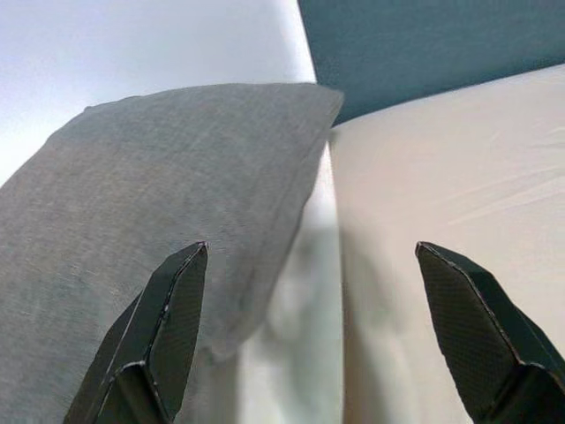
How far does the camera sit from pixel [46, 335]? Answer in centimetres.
15.6 cm

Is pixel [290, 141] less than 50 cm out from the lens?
yep

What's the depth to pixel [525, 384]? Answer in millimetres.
68 mm

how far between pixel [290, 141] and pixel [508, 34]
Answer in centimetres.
32.3 cm

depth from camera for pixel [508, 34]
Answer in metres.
0.404 m

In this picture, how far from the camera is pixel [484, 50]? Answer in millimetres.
412 mm

